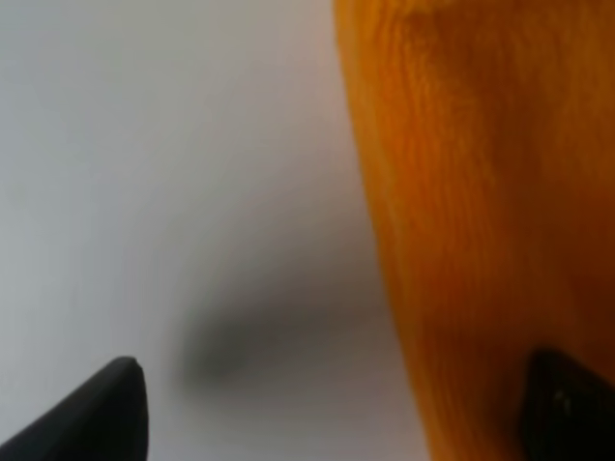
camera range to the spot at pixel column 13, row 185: 13.3 cm
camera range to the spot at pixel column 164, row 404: 14.3 cm
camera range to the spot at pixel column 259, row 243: 14.0 cm
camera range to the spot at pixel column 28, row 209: 13.4 cm
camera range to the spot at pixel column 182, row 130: 13.5 cm
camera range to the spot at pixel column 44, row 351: 13.8 cm
